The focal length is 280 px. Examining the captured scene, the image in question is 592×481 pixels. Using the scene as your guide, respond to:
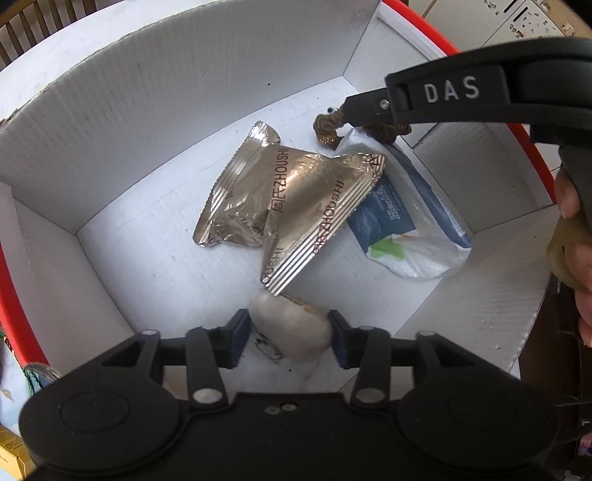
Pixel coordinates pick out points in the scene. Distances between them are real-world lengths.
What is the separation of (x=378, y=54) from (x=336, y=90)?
0.053m

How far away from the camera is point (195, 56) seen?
111mm

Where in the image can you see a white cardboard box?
(148,111)

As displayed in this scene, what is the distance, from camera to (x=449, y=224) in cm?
14.8

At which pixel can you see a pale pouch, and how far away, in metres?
[292,326], 0.133 metres

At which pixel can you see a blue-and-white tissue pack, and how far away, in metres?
[403, 222], 0.157 metres

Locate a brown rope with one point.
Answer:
(328, 128)

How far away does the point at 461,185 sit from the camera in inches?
7.87

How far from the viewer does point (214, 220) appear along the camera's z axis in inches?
5.83

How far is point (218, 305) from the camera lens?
160 millimetres

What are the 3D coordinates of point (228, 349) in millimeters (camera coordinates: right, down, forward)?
(-24, 37, 102)

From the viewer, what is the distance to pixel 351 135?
152mm

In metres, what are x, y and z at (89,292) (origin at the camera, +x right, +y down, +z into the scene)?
(-0.115, 0.022, 0.127)

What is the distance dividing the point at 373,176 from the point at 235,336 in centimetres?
10.5

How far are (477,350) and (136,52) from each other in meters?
0.212

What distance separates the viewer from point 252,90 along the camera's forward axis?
0.169 meters

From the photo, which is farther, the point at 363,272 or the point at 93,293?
the point at 363,272

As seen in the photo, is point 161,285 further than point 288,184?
Yes

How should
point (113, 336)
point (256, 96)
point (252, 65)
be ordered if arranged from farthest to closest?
point (256, 96) → point (252, 65) → point (113, 336)

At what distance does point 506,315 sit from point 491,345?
0.020 metres

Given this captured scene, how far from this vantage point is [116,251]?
0.153 meters
